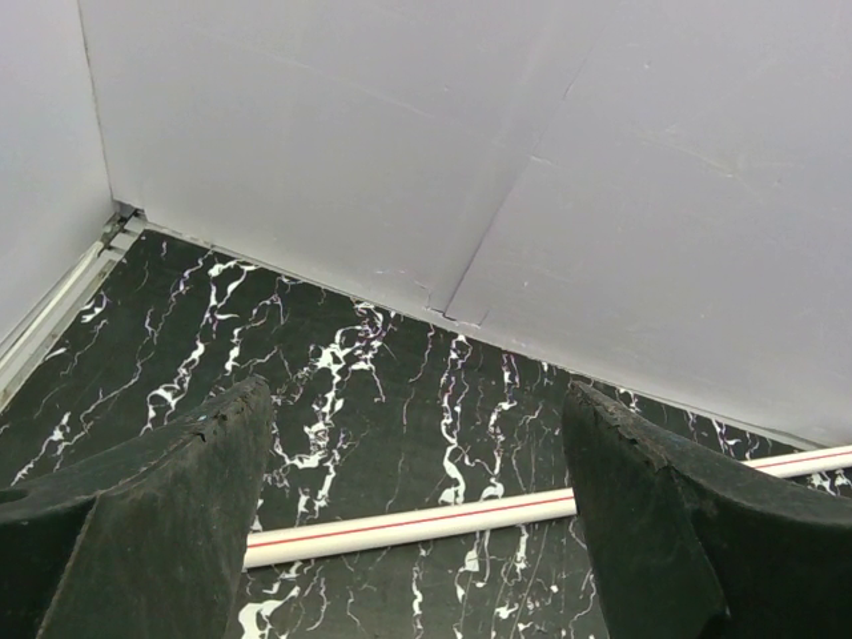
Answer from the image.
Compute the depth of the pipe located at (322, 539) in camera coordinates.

about 18.0 inches

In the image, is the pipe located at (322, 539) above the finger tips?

no

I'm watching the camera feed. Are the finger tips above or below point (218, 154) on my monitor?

below

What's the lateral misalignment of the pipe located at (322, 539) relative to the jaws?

left by 3.1 inches

